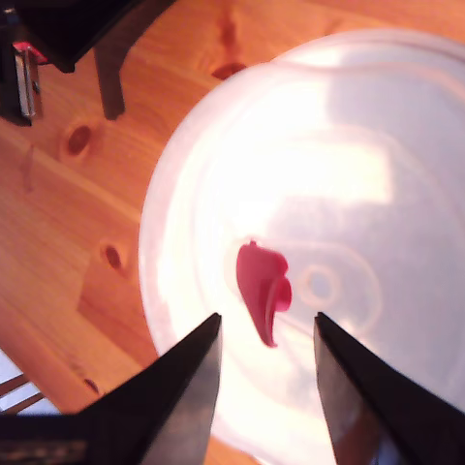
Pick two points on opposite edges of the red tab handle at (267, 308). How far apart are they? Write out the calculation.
Real size ~ 5.2 cm
Opposite edges: (258, 245), (273, 347)
Size in pixels = sqrt((273 - 258)**2 + (347 - 245)**2) = 103 px
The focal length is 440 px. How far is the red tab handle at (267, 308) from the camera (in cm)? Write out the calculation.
Distance from the camera = focal length * real size / size in pixels = 440 * 5.2 / 103 = 22.2 cm
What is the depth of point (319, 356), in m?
0.119
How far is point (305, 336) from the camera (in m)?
0.220
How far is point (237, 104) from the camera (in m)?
0.214
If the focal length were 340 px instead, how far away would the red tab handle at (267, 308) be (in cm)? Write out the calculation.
Distance from the camera = focal length * real size / size in pixels = 340 * 5.2 / 103 = 17.2 cm
